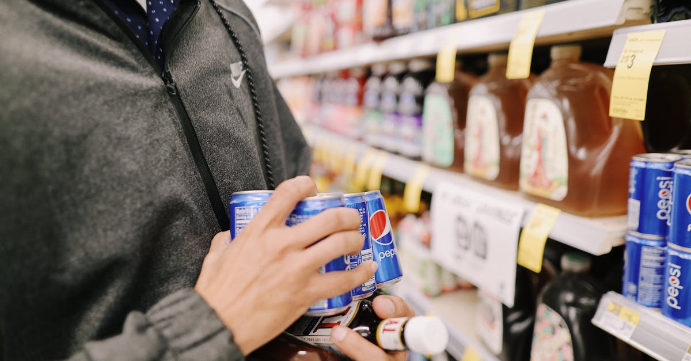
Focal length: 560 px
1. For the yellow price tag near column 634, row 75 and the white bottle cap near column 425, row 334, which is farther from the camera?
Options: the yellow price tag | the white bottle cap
the yellow price tag
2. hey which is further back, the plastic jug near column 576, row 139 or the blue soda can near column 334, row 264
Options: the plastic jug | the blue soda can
the plastic jug
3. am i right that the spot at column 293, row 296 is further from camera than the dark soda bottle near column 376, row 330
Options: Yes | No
No
